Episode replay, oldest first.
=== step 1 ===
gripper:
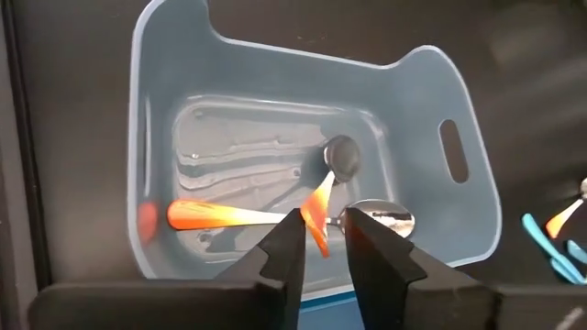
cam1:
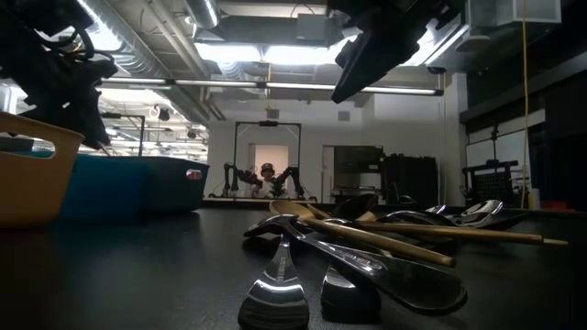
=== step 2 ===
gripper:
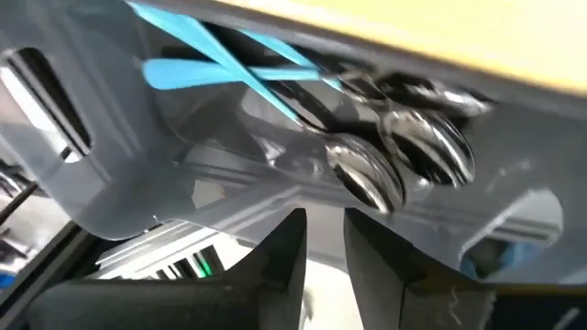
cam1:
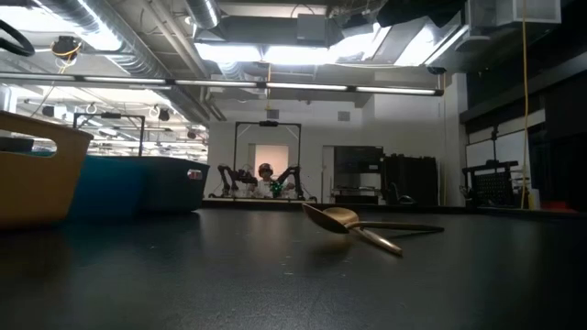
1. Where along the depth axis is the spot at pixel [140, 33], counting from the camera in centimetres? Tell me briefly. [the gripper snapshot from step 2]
About 17 centimetres from the camera.
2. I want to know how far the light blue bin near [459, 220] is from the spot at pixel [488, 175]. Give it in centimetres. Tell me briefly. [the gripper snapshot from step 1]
I get 3 centimetres.
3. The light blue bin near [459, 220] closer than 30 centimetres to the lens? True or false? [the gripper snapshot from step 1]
True
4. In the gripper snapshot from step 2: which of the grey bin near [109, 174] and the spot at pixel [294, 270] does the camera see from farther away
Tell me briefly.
That would be the grey bin near [109, 174].
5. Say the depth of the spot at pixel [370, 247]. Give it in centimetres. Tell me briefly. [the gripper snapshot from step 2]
8 centimetres from the camera.
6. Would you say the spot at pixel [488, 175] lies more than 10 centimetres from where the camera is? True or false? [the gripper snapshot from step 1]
True
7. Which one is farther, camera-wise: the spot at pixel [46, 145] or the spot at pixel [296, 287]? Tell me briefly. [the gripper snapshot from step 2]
The spot at pixel [46, 145], it's more distant.
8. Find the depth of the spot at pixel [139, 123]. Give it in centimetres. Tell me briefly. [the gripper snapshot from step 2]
I'd say 20 centimetres.
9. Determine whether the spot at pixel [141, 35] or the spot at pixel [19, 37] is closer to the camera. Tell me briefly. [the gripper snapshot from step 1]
The spot at pixel [141, 35] sits closer.
